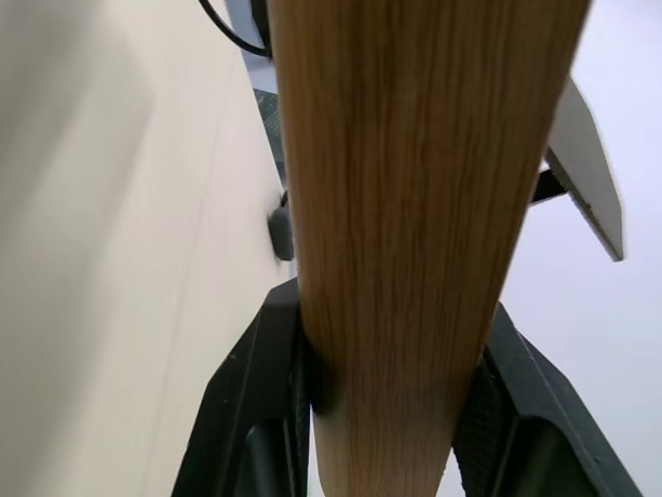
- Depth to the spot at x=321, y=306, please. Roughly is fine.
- ~6 cm
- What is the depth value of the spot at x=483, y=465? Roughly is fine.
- ~7 cm
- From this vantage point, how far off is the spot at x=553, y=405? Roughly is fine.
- ~6 cm
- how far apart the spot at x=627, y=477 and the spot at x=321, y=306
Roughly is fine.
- ~5 cm
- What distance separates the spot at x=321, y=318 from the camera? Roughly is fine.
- ~6 cm
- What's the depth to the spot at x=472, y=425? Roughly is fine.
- ~7 cm
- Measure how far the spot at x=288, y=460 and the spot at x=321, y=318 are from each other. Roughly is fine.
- ~2 cm
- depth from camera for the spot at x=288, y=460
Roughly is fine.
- ~6 cm
